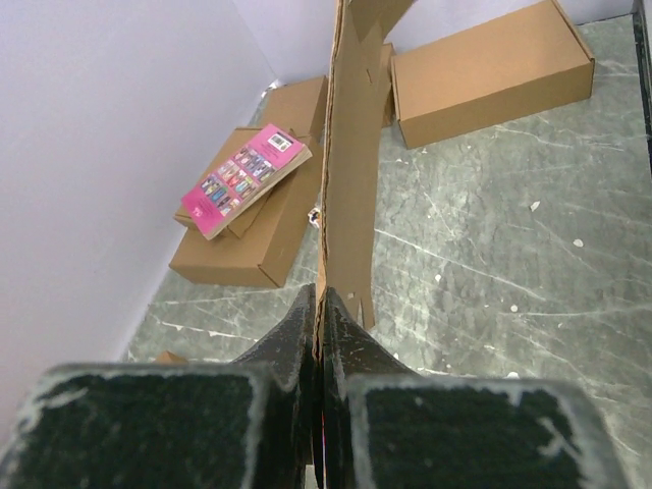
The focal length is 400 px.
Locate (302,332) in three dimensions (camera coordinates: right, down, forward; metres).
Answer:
(-0.006, 0.021, 0.098)

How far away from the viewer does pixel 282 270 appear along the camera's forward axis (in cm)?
58.9

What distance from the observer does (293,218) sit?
0.613 m

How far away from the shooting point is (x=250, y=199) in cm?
57.6

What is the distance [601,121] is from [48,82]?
2.495 ft

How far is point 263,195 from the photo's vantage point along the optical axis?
58.2 centimetres

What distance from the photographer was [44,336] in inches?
22.37

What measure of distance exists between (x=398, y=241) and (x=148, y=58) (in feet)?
1.760

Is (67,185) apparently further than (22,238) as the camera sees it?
Yes

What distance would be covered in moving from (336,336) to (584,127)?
58.2 cm

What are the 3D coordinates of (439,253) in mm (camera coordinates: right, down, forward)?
(148, 8, 515)

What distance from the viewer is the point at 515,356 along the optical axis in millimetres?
411

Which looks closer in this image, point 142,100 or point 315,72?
point 142,100

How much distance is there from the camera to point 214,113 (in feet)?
2.723

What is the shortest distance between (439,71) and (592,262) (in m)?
0.368

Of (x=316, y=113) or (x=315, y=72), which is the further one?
(x=315, y=72)

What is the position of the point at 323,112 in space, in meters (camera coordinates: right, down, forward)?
(-0.003, -0.265, 0.784)

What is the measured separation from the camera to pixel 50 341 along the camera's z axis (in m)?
0.575

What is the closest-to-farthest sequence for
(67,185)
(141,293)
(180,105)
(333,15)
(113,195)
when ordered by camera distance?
(67,185)
(113,195)
(141,293)
(180,105)
(333,15)

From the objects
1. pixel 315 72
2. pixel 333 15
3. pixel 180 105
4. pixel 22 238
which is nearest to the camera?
pixel 22 238

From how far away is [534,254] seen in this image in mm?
462

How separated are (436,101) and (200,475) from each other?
627 mm

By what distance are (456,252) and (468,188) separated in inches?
4.08
